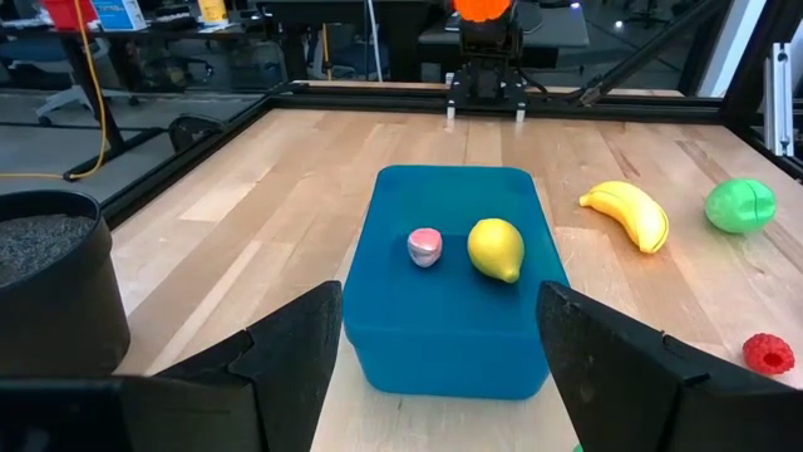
the yellow fruit at <494, 237> width: 4.2 cm
camera-to-yellow fruit at <494, 237> distance: 30.8 cm
